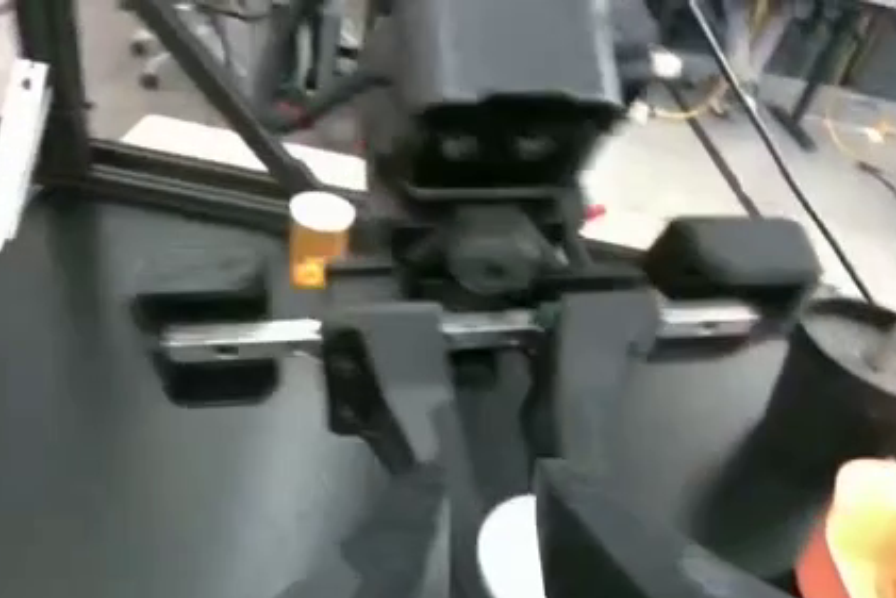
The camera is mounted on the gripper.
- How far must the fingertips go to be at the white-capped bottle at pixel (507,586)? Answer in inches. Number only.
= 1.6
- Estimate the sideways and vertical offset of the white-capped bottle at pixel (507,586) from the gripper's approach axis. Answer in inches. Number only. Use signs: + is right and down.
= (0.1, 1.3)
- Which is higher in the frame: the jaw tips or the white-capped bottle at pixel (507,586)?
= the jaw tips
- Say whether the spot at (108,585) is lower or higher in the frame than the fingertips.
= lower
